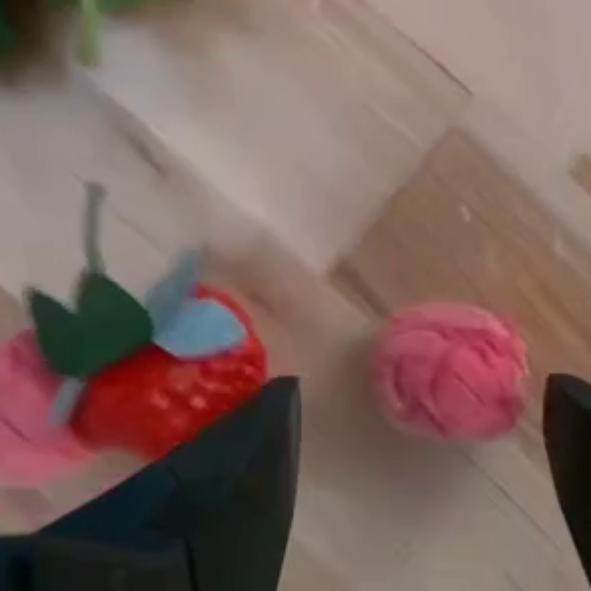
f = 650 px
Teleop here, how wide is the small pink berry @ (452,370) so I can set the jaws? 2.8 centimeters
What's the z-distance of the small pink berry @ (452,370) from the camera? 10.8 centimeters
